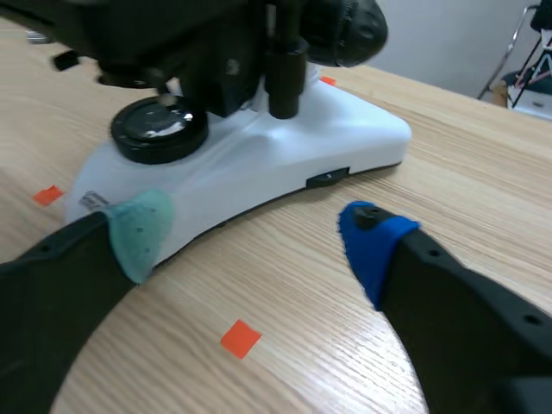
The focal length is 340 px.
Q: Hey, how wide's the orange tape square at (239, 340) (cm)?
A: 1.9 centimetres
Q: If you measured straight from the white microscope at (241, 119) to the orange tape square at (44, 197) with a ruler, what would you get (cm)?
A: 19.2 centimetres
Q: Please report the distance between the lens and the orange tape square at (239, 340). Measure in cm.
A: 21.7 centimetres
